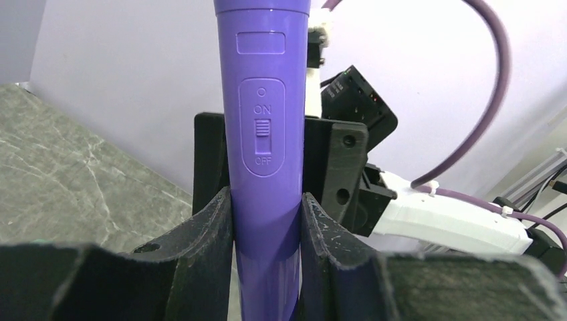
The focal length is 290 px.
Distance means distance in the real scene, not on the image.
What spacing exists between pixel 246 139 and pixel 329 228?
4.8 cm

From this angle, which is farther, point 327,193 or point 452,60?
point 452,60

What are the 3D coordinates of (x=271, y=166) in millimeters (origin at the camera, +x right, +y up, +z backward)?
(-5, -2, -120)

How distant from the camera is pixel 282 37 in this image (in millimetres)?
103

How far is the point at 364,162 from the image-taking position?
17.5 centimetres

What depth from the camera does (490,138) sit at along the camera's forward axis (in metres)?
0.610

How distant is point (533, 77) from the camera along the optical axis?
0.552m

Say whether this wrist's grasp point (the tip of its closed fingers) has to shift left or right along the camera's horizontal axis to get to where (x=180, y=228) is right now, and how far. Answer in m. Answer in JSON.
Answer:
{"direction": "left", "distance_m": 0.027}

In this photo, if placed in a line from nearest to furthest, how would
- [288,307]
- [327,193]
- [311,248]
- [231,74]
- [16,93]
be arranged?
[311,248] < [231,74] < [288,307] < [327,193] < [16,93]

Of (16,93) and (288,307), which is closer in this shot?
(288,307)

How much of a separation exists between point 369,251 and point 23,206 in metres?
0.560

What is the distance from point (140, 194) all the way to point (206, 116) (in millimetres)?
484

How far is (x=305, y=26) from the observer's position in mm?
109

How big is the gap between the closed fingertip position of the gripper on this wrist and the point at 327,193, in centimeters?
3.9

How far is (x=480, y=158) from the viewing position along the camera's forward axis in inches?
24.76

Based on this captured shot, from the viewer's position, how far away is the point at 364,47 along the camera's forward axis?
0.543 meters

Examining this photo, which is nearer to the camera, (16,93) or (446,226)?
(446,226)

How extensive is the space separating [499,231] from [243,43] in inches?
14.07

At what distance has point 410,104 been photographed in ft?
1.907

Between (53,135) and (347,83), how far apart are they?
612 millimetres

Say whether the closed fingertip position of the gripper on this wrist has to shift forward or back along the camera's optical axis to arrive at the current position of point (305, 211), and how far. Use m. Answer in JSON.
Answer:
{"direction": "back", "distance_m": 0.035}

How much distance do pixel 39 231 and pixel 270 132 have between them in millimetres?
492

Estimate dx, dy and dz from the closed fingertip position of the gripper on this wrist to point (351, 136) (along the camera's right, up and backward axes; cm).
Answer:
(4.7, 3.3, -2.3)

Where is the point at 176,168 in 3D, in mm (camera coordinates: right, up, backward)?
(-259, -16, -700)

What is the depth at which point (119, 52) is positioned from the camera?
1.969 ft

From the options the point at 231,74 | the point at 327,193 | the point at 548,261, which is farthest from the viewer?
the point at 548,261

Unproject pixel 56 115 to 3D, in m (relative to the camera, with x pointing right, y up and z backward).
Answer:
(-0.490, 0.102, -0.618)
